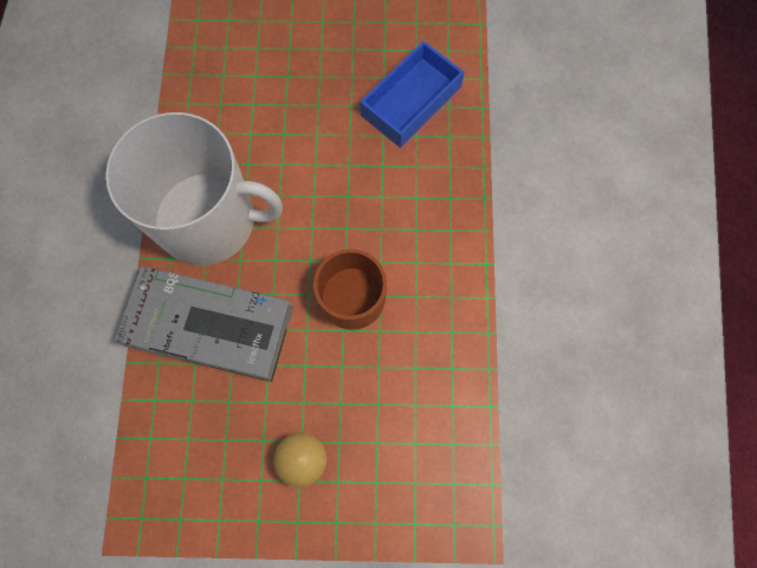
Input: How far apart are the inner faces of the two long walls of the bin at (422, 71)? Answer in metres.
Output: around 0.043 m
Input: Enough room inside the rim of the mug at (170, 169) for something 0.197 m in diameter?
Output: no
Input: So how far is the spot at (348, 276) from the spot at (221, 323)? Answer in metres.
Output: around 0.111 m
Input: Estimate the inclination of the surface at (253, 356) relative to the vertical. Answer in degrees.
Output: around 90 degrees
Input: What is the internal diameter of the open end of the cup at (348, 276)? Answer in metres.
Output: around 0.051 m
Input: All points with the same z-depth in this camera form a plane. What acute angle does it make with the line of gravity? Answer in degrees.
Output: around 74 degrees
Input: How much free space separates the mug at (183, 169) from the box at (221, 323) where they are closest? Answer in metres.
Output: around 0.015 m
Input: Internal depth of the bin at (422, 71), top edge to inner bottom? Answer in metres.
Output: around 0.021 m
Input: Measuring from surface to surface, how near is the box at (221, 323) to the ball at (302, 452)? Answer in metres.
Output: around 0.047 m
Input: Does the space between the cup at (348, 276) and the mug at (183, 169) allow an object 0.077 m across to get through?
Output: no
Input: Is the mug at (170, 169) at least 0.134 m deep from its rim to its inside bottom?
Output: no
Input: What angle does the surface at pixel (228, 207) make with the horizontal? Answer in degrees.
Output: around 88 degrees
